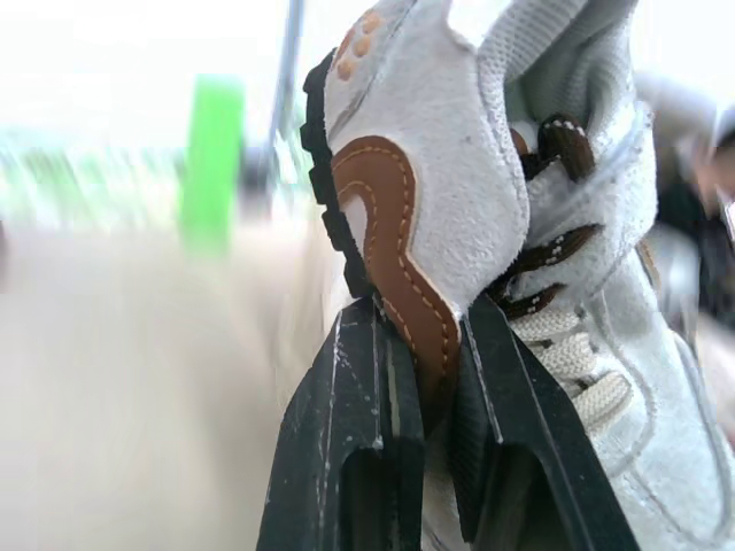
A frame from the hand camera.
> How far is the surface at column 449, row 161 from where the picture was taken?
65 millimetres
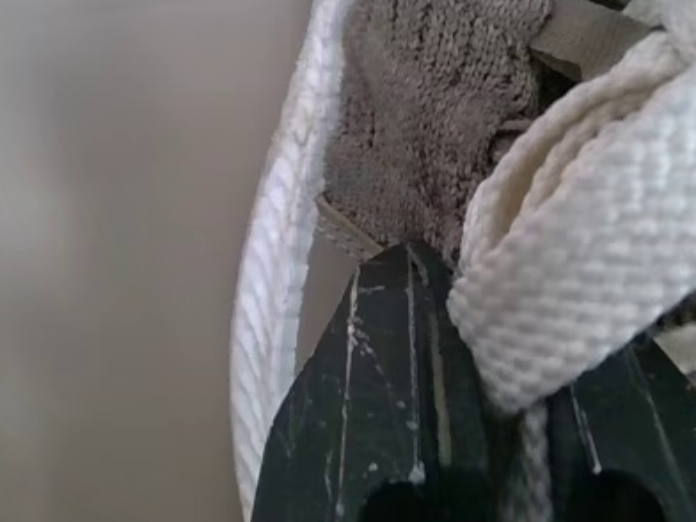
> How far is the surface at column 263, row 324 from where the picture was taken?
119 millimetres
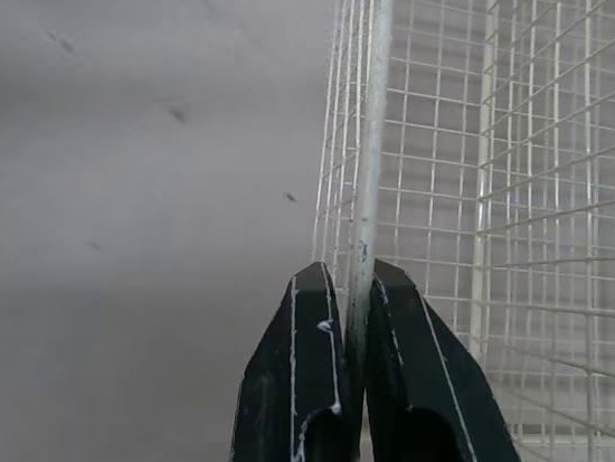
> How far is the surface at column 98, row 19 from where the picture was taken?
178 millimetres
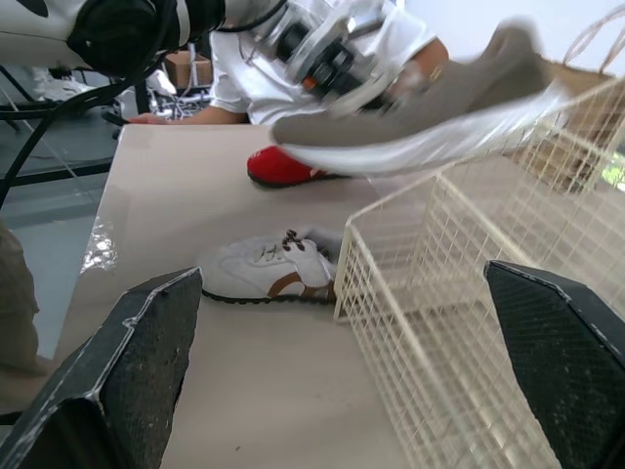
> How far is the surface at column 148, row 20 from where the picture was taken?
263 millimetres
